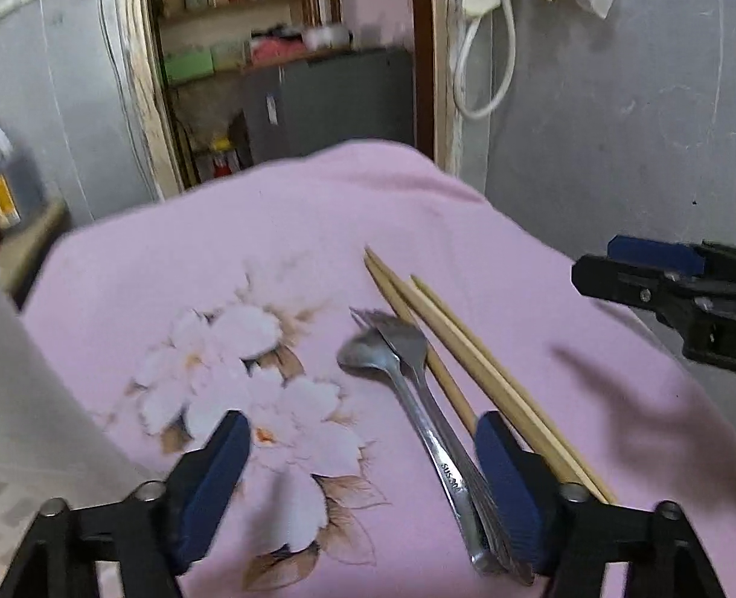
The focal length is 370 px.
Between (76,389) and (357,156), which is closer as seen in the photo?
(76,389)

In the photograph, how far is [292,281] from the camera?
0.264m

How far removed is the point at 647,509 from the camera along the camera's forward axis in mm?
114

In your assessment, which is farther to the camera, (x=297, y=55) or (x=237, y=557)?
(x=297, y=55)

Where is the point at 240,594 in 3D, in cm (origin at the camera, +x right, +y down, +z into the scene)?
(-4.9, 11.4, 10.3)

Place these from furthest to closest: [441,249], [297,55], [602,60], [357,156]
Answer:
[297,55]
[602,60]
[357,156]
[441,249]

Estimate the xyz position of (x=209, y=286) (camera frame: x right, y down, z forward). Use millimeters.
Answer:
(-119, -11, 262)

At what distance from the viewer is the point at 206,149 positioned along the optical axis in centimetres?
171.7

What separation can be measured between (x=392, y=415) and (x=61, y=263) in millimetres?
395

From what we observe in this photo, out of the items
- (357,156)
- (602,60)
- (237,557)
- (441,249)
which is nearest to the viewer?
(237,557)

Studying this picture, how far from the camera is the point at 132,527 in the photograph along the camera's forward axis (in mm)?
54

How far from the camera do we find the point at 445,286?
0.249 meters

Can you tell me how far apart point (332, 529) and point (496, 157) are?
104.3 centimetres

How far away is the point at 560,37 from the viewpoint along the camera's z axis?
594mm

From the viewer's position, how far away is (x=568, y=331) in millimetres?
207

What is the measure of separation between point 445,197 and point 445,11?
0.734 m

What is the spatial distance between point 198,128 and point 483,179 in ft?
5.074

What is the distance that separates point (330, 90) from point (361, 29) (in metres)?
0.653

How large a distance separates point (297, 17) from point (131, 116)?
5.098 ft

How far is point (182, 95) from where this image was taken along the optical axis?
157.9cm

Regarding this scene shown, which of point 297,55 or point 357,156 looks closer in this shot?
point 357,156

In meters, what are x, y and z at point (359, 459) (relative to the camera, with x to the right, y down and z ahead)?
(-0.004, 0.072, 0.156)

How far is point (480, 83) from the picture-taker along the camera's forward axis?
33.22 inches
